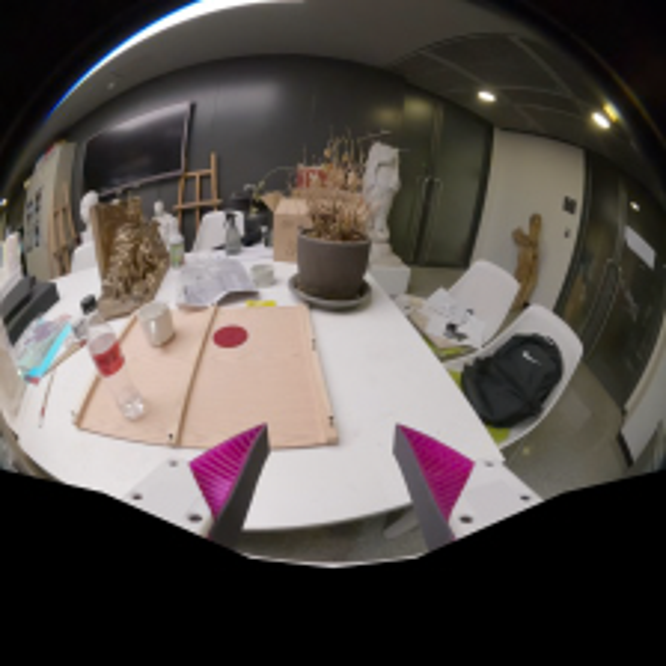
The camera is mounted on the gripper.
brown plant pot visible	yes
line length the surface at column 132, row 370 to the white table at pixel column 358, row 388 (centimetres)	52.4
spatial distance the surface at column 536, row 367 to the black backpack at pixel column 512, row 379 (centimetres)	11.1
